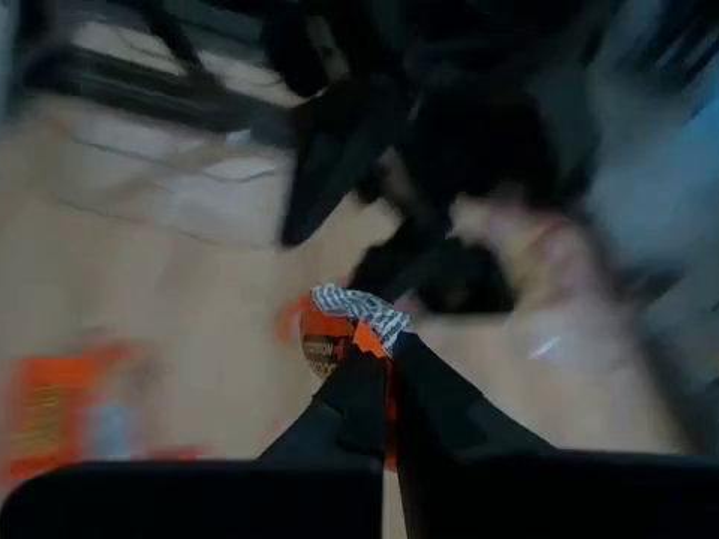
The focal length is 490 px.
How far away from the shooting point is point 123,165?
1.590 ft

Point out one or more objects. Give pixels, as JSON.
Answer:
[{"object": "orange candy", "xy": [337, 333]}]

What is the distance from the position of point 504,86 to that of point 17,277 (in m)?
0.377

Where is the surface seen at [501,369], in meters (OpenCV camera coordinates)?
(0.138, 0.098, 0.491)

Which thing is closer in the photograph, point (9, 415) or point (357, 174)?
point (357, 174)

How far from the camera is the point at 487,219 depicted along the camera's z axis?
0.629 metres

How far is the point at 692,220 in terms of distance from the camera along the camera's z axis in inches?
107.85

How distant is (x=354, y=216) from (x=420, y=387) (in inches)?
19.23

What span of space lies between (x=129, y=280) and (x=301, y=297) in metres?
0.153

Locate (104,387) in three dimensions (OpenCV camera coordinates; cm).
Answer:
(-18.5, 8.5, 33.9)

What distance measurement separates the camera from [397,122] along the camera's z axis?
20.8cm

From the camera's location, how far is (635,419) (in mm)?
512

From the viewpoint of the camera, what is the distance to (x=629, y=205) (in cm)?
259.7

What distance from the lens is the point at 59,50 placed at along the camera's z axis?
1.768ft

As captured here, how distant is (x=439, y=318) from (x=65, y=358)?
0.262 metres

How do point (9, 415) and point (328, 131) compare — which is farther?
point (9, 415)

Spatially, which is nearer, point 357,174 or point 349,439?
point 349,439

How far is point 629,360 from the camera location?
1.869ft
